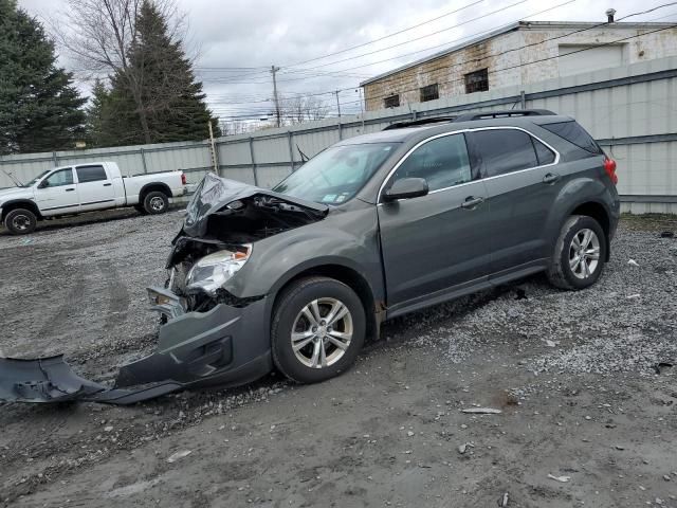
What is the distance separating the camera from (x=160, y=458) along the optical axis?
3.12m

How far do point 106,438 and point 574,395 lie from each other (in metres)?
2.95

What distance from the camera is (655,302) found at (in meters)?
4.96

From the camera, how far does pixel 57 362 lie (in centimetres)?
394

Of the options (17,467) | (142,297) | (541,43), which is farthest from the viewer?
(541,43)

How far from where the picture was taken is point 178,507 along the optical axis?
8.75 ft

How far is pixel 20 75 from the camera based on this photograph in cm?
3028

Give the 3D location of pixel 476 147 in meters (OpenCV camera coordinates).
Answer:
(1.21, -0.93, 4.80)

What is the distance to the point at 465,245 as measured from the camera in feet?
14.8

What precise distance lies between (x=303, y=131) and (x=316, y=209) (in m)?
13.7

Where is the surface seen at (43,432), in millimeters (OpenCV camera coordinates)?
(-1885, 1140, 3498)

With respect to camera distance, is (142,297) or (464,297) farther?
(142,297)

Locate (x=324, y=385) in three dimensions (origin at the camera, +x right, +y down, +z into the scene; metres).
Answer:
(-0.10, 0.93, 3.88)

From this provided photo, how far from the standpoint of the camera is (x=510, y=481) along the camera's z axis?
2.68m

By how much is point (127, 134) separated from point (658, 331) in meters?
34.9

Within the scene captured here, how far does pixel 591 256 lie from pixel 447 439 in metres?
3.24

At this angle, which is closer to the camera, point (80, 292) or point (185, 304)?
point (185, 304)

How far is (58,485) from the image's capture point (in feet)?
9.60

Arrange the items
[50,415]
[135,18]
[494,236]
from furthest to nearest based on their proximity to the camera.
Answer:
[135,18] > [494,236] > [50,415]

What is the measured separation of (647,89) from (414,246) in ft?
22.8

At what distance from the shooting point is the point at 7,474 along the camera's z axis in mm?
3051

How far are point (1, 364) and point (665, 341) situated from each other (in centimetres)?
486

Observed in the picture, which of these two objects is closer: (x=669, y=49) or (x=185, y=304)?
(x=185, y=304)
